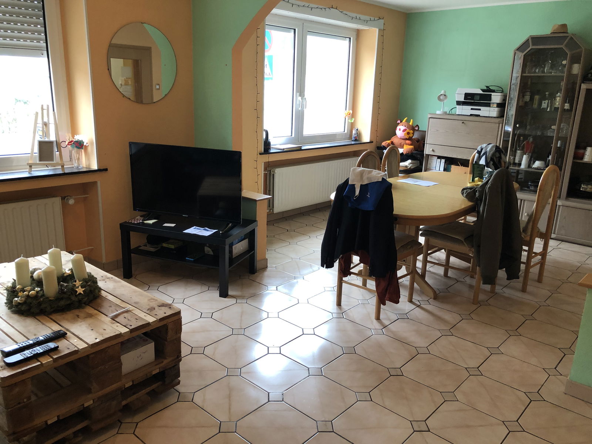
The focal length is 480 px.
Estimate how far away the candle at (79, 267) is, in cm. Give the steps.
Endpoints: (75, 253), (82, 281)
True span ≈ 14.8 cm
Span in pixels = √((82 − 75)² + (281 − 253)²) = 29 px
Depth = focal length × true span / span in pixels = 480 × 14.8 / 29 = 245.0 cm
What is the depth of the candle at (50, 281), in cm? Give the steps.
Endpoints: (48, 265), (51, 298)
True span ≈ 15.7 cm
Span in pixels = √((51 − 48)² + (298 − 265)²) = 33 px
Depth = focal length × true span / span in pixels = 480 × 15.7 / 33 = 228.4 cm
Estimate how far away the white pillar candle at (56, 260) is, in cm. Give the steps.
Endpoints: (54, 247), (58, 276)
True span ≈ 15.6 cm
Span in pixels = √((58 − 54)² + (276 − 247)²) = 29 px
Depth = focal length × true span / span in pixels = 480 × 15.6 / 29 = 258.2 cm
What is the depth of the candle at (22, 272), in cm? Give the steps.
Endpoints: (21, 256), (24, 288)
True span ≈ 15.9 cm
Span in pixels = √((24 − 21)² + (288 − 256)²) = 32 px
Depth = focal length × true span / span in pixels = 480 × 15.9 / 32 = 238.5 cm
